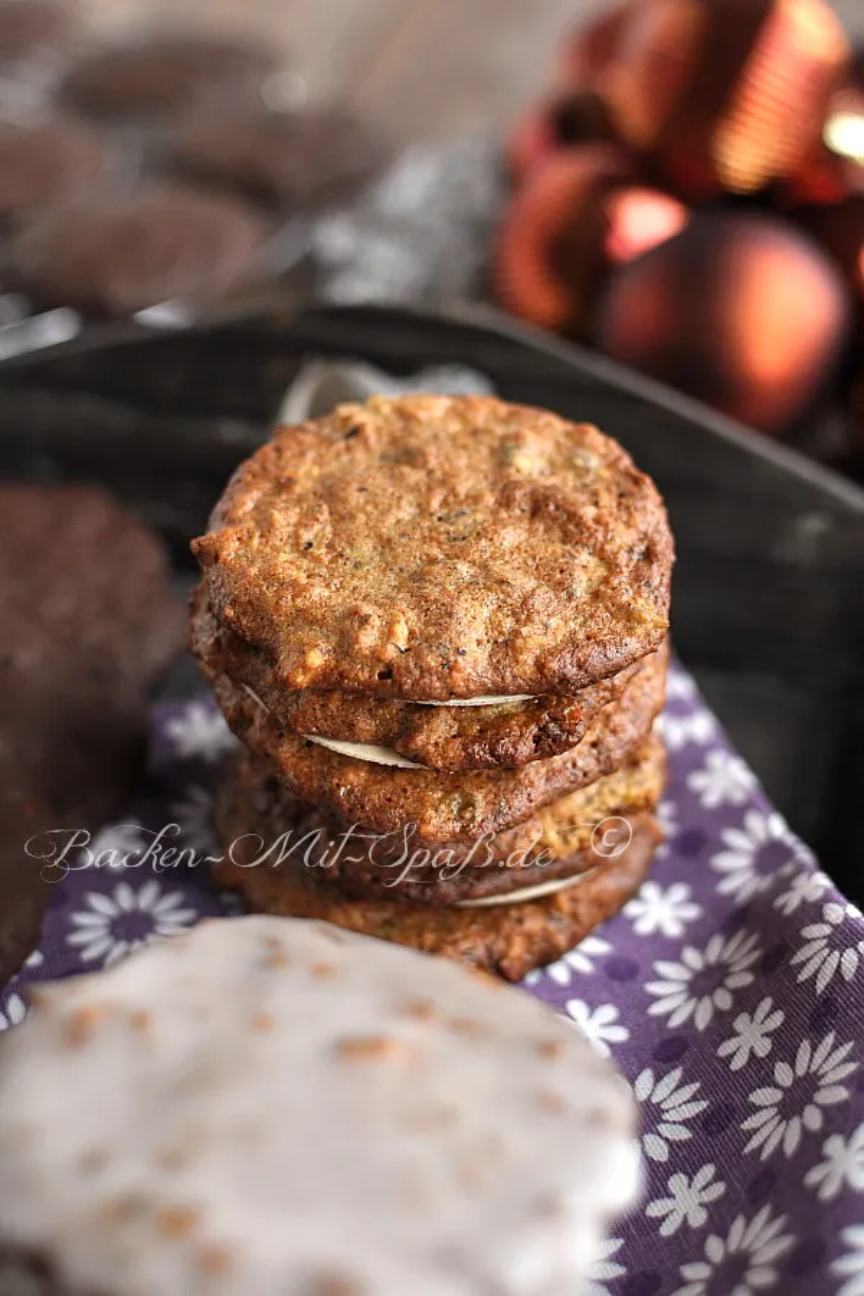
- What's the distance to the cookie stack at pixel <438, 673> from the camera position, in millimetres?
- Somewhere near 312 millimetres.
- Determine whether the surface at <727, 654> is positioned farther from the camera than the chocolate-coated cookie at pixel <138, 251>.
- no
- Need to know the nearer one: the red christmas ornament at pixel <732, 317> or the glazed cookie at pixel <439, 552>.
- The glazed cookie, by the look of it.
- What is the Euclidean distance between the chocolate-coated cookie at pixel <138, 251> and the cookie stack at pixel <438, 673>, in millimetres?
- I'd say 282 millimetres.
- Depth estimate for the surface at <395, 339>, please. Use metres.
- The camera is 0.493 metres from the surface at <395, 339>.
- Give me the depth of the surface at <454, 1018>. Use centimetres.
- Looks like 28.6 centimetres.
